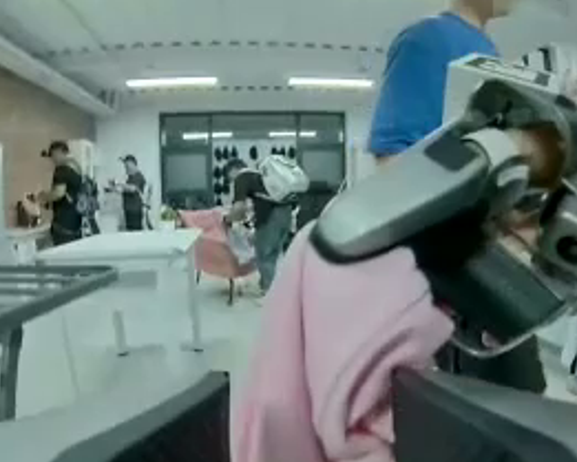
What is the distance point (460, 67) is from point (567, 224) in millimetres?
111

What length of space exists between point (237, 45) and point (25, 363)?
155.43 inches

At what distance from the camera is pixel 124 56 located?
3708 millimetres

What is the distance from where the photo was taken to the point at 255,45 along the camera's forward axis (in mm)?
3877

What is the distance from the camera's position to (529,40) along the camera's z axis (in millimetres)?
3235

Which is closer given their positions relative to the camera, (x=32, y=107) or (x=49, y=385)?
(x=49, y=385)

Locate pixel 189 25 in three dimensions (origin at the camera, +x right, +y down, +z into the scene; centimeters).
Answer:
(-114.4, -226.8, 328.6)

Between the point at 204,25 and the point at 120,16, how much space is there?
0.908 m

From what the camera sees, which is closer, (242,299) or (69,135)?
(242,299)

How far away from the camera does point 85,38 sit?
10.729 ft

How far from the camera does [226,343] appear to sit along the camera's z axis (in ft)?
7.177

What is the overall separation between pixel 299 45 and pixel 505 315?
4476mm

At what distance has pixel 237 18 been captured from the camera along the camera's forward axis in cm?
319.9

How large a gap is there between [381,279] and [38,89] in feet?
16.914

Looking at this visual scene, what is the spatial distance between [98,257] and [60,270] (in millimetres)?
697

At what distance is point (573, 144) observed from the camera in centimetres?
12.2

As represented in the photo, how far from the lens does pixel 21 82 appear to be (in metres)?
3.238

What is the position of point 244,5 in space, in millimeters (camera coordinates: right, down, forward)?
(-478, -2250, 2933)

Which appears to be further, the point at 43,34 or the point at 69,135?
the point at 69,135

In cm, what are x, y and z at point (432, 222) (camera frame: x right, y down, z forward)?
(5.9, -0.3, 12.9)

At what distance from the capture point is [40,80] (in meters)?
3.422

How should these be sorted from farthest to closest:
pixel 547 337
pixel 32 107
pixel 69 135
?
1. pixel 69 135
2. pixel 32 107
3. pixel 547 337

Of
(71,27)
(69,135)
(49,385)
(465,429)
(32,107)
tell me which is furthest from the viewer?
(69,135)
